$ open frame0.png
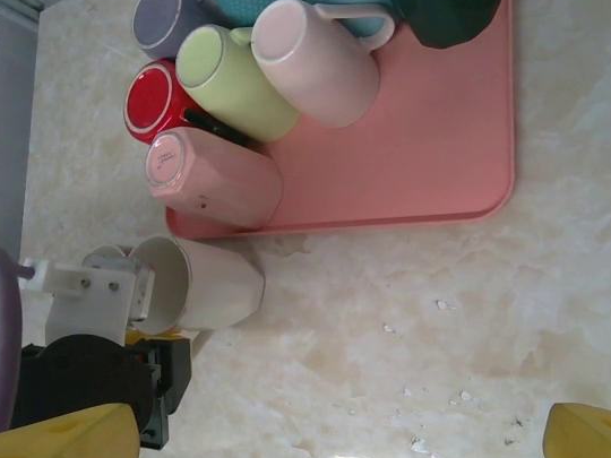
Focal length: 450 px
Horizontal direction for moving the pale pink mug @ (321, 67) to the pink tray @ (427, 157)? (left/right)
Right
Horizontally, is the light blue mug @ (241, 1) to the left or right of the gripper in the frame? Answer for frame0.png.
Left
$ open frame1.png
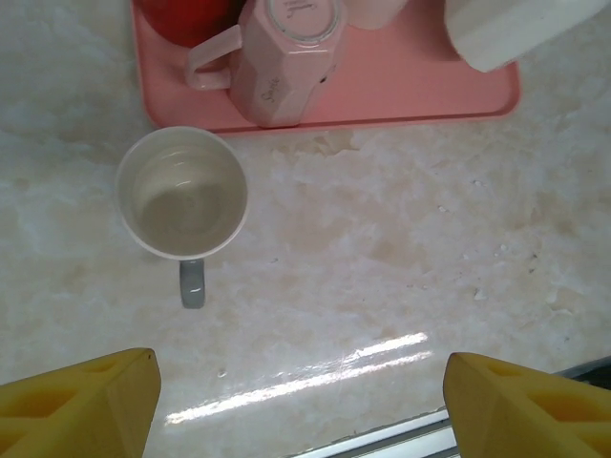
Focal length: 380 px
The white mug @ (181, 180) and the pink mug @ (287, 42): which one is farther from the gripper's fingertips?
The white mug
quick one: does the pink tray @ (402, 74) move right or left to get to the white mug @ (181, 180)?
Left
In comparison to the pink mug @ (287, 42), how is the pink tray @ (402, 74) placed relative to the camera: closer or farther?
Farther
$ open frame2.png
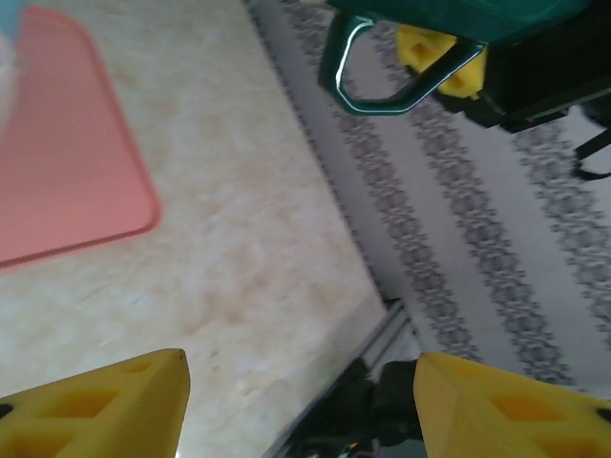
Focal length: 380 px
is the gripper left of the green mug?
Yes
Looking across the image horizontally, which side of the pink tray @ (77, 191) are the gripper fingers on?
Right
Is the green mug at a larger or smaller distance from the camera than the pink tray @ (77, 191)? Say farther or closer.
Closer
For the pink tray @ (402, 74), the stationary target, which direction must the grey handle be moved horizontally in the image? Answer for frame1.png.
Right
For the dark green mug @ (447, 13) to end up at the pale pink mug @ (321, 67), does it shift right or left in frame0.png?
Left
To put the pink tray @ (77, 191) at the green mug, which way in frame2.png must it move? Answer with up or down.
Up
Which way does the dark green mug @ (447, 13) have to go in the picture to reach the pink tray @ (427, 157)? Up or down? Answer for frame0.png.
Down
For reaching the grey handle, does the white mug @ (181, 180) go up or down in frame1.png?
Down
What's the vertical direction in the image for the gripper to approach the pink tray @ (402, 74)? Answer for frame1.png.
Up
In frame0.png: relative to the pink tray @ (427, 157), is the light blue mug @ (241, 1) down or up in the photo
Up
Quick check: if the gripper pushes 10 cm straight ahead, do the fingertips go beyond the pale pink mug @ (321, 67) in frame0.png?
No
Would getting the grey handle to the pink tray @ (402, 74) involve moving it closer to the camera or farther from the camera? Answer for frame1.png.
Farther
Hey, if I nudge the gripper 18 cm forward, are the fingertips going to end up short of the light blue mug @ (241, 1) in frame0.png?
Yes
